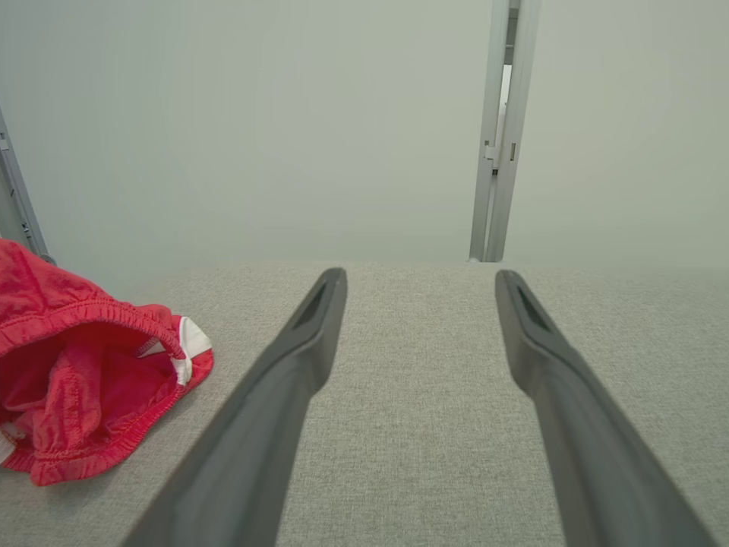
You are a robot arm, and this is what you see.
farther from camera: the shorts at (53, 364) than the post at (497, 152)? No.
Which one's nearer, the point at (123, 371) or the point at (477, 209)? The point at (123, 371).
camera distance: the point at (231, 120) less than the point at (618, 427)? No.
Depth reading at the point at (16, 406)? Around 0.258 metres.
